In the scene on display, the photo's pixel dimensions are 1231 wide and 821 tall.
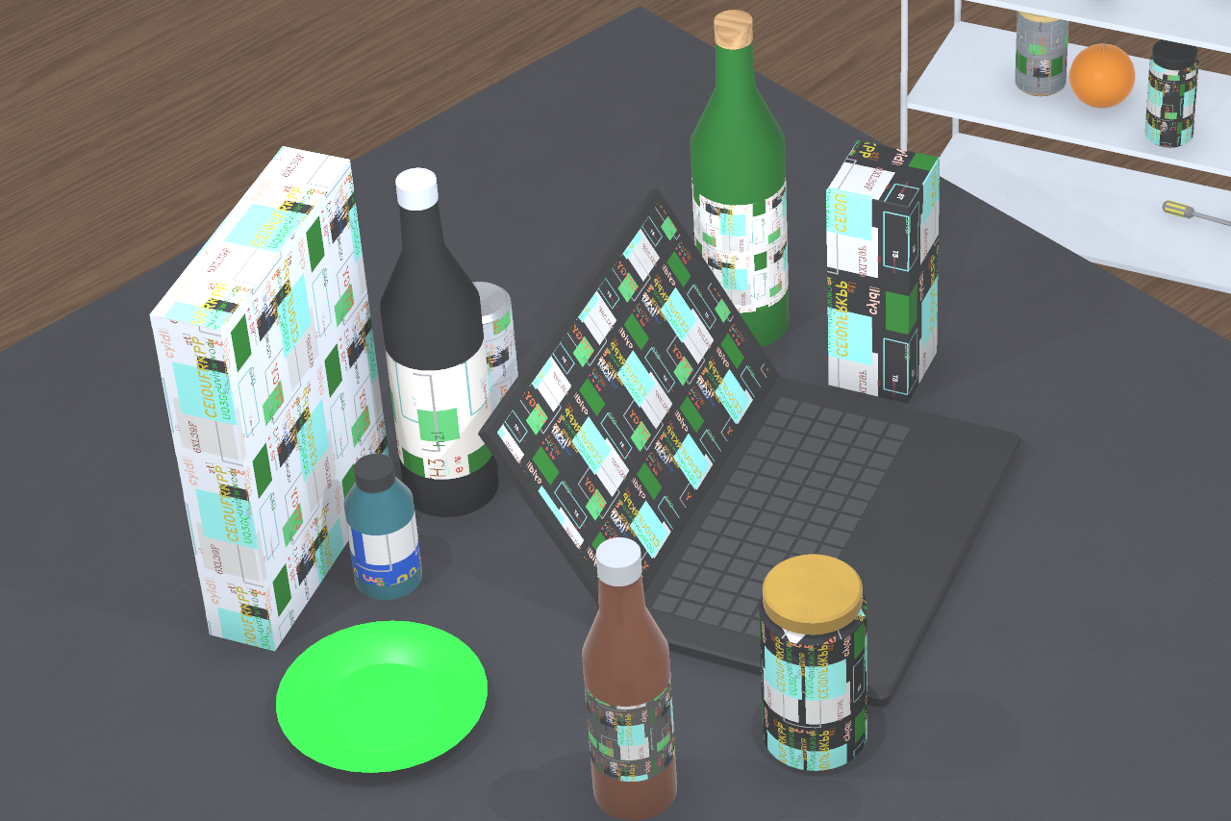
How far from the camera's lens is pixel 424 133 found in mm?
2937

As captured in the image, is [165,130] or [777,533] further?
[165,130]

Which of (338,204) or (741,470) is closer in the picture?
(338,204)

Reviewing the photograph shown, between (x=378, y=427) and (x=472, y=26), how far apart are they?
227.0 cm

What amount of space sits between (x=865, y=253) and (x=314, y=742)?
1.914 ft

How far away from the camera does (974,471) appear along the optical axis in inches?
99.51

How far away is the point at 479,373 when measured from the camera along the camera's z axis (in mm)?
2468

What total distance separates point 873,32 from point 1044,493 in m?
2.224

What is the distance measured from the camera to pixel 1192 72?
4011mm

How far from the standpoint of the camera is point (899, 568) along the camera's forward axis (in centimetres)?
244.8

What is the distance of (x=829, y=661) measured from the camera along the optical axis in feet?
7.325

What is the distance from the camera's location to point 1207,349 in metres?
2.645

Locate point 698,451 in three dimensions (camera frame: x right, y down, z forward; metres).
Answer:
(0.065, 0.032, 2.527)

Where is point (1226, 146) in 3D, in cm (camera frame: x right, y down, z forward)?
(77.3, -33.4, 408.0)

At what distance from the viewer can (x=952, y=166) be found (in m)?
4.386

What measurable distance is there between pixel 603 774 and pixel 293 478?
1.105ft

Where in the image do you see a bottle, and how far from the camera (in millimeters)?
(382, 531), 2423 millimeters

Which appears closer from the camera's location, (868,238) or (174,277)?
(868,238)
